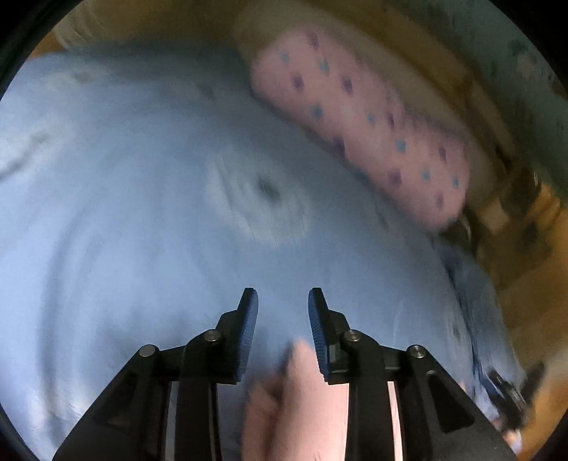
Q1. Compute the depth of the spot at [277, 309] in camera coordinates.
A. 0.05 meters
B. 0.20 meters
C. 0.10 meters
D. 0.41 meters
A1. B. 0.20 meters

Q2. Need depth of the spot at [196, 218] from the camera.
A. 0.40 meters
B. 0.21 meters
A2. B. 0.21 meters

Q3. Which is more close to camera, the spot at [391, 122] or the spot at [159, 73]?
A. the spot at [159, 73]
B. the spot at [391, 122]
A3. A. the spot at [159, 73]

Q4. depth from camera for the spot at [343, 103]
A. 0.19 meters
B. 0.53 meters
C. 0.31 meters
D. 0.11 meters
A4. B. 0.53 meters

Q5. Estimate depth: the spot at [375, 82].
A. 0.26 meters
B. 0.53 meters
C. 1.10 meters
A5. B. 0.53 meters

